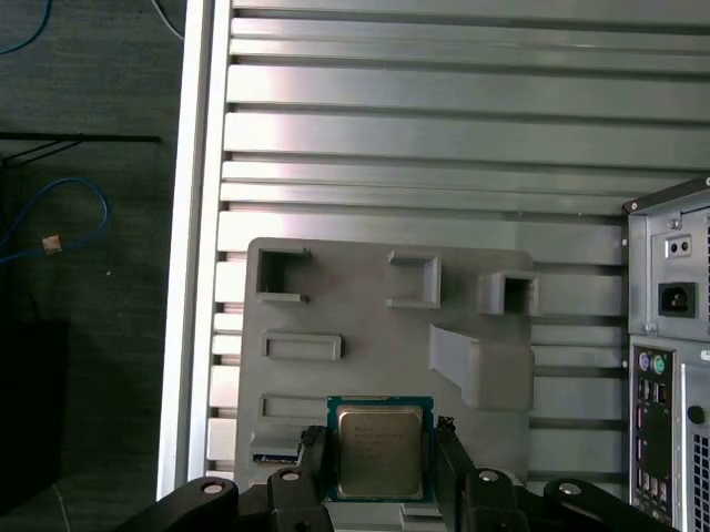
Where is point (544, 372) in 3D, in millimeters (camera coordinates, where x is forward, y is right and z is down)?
(340, 148, 78)

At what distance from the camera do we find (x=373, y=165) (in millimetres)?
348

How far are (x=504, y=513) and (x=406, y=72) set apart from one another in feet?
1.096

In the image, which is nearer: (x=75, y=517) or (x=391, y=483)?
(x=391, y=483)

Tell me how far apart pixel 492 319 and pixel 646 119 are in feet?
0.677

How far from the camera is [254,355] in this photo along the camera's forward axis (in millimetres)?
331

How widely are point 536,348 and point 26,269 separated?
4.477 feet

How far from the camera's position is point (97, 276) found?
1204mm

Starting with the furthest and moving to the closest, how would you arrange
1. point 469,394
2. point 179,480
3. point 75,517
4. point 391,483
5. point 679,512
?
point 75,517 > point 179,480 > point 679,512 > point 469,394 > point 391,483

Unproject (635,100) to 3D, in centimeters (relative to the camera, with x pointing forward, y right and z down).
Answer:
(35.0, 22.7, -13.8)

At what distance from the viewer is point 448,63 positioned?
0.352 meters

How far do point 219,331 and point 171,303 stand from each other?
4.3 centimetres

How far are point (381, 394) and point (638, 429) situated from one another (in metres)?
0.188

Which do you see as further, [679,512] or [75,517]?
[75,517]

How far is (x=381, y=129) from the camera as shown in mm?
349

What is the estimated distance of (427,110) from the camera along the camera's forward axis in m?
0.350

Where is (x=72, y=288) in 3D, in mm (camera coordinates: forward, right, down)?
(1202, -775, 46)

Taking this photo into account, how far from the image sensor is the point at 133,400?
1.177 metres

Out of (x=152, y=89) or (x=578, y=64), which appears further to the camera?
(x=152, y=89)

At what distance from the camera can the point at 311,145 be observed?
1.144ft

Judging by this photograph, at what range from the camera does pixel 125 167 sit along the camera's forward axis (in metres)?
1.226

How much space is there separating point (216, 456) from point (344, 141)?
26.3cm

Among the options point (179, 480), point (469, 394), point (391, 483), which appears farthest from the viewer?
point (179, 480)
